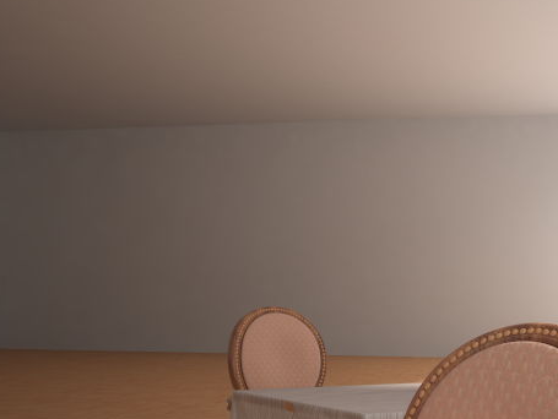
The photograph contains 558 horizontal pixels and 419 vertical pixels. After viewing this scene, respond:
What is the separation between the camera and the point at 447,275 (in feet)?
58.8

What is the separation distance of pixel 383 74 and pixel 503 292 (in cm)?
482

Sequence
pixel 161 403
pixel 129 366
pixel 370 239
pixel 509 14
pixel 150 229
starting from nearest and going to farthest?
pixel 161 403
pixel 509 14
pixel 129 366
pixel 370 239
pixel 150 229

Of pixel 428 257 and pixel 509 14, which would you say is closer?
pixel 509 14

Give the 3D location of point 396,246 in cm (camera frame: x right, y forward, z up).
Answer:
(198, 1821, -63)

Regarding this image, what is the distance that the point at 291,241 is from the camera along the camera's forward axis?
1879 centimetres

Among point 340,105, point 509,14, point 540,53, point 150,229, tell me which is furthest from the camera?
point 150,229

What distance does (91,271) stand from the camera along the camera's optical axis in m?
19.9

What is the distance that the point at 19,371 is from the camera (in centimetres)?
1406

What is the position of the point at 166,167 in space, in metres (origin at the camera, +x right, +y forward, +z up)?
(-1.99, 19.60, 0.74)

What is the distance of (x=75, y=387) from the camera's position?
11597 mm

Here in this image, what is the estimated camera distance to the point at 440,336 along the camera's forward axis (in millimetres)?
17864

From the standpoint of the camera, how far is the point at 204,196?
19346mm

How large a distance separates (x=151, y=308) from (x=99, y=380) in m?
6.86

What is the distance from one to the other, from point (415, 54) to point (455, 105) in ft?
12.0

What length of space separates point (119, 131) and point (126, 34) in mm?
7120

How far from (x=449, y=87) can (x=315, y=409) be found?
13.2 meters

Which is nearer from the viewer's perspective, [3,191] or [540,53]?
[540,53]

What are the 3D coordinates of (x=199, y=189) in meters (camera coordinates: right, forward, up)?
(-1.39, 19.39, 0.35)

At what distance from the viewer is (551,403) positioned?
1.28m

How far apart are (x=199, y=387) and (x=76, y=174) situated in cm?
932

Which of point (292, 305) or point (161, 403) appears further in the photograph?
point (292, 305)

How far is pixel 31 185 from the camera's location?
20.4m
